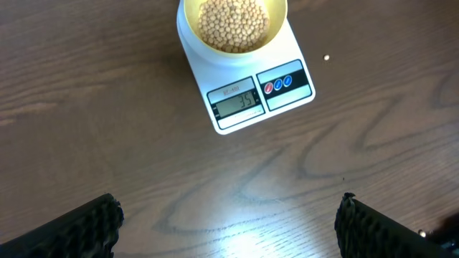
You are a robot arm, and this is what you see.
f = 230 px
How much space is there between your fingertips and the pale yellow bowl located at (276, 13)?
roughly 10.6 inches

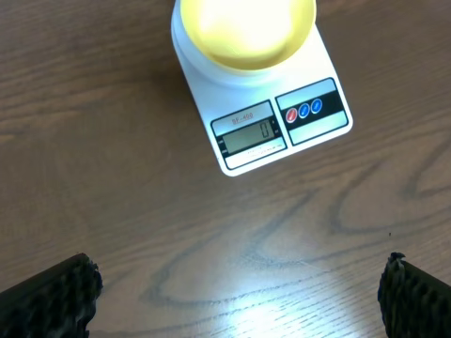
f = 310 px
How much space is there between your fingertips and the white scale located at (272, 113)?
roughly 9.7 inches

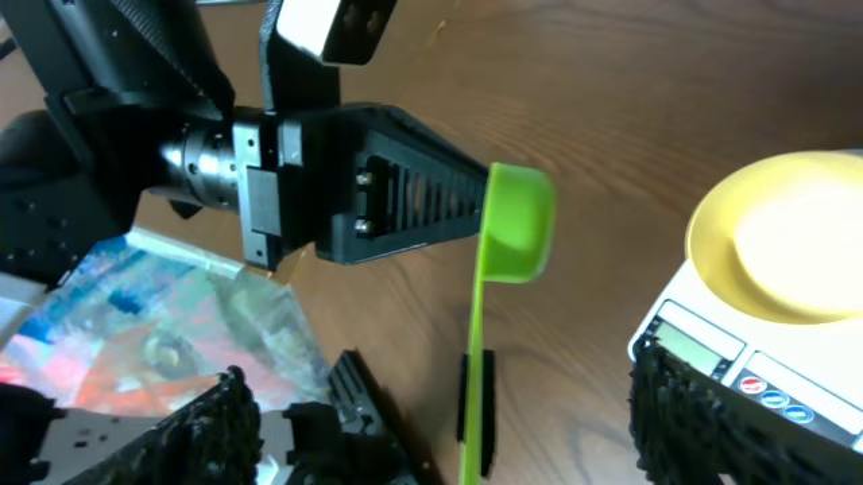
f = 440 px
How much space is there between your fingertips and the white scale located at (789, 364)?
roughly 12.9 inches

